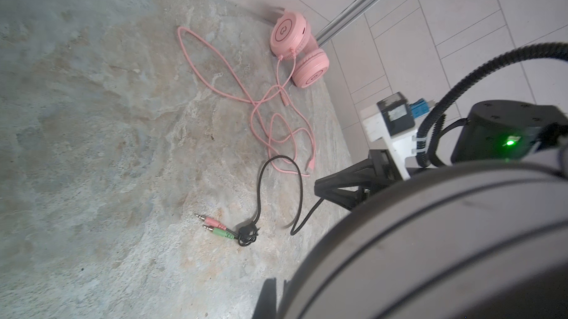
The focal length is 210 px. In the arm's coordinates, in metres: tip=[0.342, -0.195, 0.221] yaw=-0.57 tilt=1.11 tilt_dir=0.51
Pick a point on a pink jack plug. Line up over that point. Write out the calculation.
Pink jack plug: at (209, 221)
Spot straight below the gripper: (141, 284)
Offset right in the image ≈ 0.070 m
Offset up in the image ≈ 0.074 m
Image right, in the arm's axes = (cos(yaw), sin(yaw)) = (cos(-0.57), sin(-0.57)) = (0.842, -0.540)
Image up, in the arm's axes = (-sin(yaw), cos(yaw)) = (0.540, 0.842)
Move = offset right × image right + offset up × image up = 0.070 × (0.842, -0.540) + 0.074 × (0.540, 0.842) = (0.099, 0.025) m
Target = tip + move = (0.342, -0.195) + (0.099, 0.025) = (0.441, -0.170) m
Distance to move = √(0.099² + 0.025²) = 0.102 m
Lined up already (within 0.02 m)? 0.102 ≥ 0.02, so no
